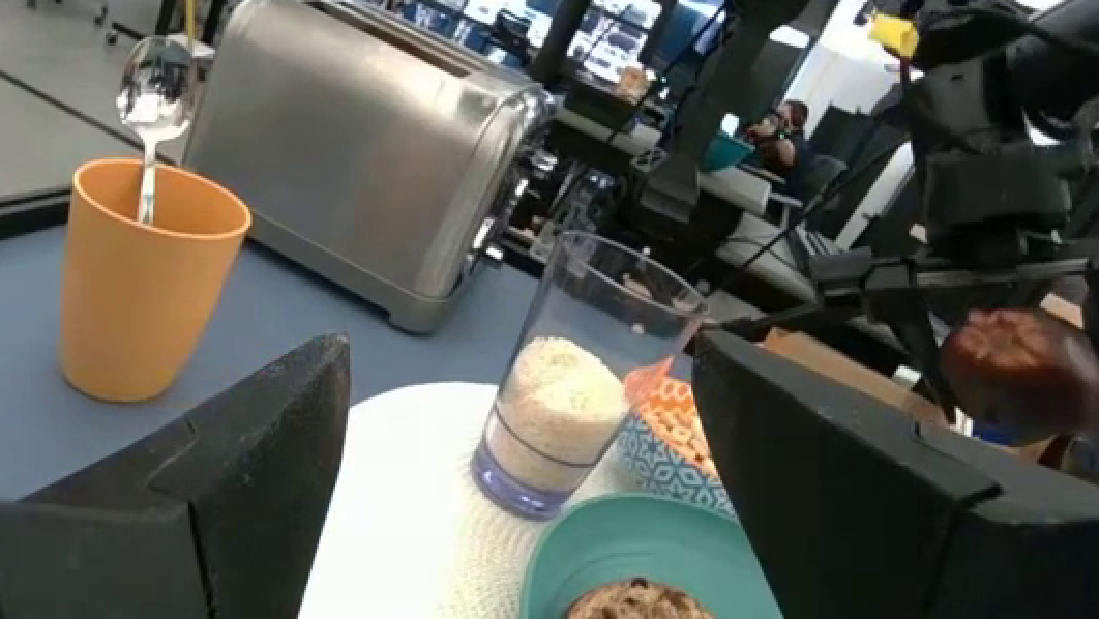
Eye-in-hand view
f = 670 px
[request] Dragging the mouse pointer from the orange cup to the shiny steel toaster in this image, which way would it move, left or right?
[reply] right
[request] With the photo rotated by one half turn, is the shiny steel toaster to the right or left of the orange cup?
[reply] left
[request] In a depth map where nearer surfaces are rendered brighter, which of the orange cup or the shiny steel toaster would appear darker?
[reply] the shiny steel toaster
